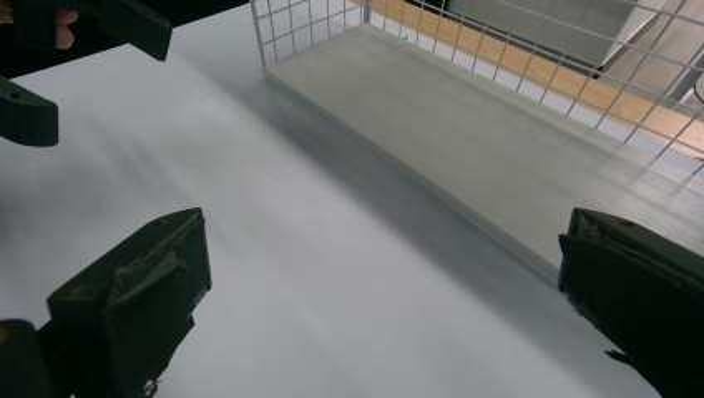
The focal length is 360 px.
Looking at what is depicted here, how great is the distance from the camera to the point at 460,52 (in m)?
0.426

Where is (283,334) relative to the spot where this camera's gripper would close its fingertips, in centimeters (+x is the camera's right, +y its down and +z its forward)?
(-4.9, 7.4, 10.2)

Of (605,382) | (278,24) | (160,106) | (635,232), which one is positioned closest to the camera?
(635,232)

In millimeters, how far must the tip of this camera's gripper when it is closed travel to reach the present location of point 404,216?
162

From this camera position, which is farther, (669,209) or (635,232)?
(669,209)

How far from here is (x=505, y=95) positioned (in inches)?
13.49

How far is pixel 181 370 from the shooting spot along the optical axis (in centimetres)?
20.0

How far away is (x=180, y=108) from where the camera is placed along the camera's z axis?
34.9cm

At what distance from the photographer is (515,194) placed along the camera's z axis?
265mm

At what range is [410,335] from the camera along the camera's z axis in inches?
8.47

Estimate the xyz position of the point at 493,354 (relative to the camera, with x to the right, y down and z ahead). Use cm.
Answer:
(8.3, 9.1, 20.9)

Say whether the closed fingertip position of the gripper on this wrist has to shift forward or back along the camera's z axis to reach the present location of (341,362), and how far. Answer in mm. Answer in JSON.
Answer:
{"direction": "forward", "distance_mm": 92}

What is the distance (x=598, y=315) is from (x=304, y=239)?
199 millimetres

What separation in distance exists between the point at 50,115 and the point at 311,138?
0.207m

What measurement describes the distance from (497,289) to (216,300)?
0.180 m

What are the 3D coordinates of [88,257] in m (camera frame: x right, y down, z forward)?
(-0.179, 0.040, 0.244)

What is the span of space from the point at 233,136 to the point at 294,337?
19.2 centimetres

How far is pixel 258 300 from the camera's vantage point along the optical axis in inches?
8.94

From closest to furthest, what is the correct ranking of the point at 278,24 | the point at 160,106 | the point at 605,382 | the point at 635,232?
the point at 635,232
the point at 605,382
the point at 160,106
the point at 278,24

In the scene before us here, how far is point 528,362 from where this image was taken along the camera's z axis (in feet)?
0.676

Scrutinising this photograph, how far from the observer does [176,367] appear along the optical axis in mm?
201

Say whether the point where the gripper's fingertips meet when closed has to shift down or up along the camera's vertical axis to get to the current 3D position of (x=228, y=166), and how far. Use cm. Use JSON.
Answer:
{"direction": "up", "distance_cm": 3.3}

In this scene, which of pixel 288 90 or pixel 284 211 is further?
pixel 288 90

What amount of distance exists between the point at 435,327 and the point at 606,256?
159 millimetres

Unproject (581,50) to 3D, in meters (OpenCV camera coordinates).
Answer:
(0.948, -0.610, 1.473)

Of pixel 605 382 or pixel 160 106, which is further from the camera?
pixel 160 106

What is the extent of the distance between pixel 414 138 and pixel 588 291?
9.28 inches
